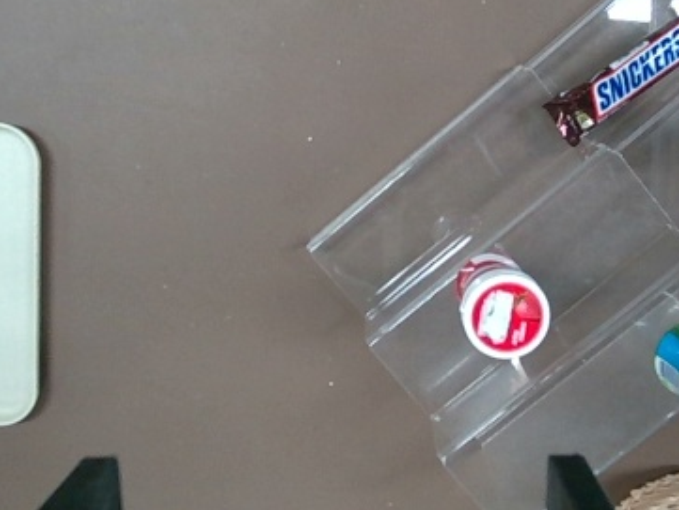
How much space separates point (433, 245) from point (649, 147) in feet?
0.611

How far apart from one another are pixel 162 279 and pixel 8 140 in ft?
0.538

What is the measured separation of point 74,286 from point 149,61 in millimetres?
196

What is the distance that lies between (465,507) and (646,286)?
23.8 centimetres

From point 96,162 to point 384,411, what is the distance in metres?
0.310

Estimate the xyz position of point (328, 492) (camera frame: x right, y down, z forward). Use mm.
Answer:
(-9, 199, 646)

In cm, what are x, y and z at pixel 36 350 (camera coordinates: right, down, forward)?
(-25.0, 7.8, 64.5)

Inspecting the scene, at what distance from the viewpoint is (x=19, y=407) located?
654mm

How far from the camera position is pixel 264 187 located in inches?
23.77

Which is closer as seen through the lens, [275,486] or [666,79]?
[666,79]

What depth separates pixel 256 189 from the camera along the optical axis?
60.5 centimetres

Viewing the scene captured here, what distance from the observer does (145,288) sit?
62.8 cm

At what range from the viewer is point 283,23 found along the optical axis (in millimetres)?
579

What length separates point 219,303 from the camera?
62.4cm

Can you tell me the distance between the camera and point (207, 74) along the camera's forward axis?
1.939 feet

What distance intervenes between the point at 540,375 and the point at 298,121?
0.882 feet

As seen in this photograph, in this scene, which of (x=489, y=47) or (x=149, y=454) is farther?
(x=149, y=454)

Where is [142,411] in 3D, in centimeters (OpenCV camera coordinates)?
(-16.4, 13.0, 64.8)

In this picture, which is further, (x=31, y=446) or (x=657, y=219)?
(x=31, y=446)

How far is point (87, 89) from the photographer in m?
0.603

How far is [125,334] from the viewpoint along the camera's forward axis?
0.637 meters
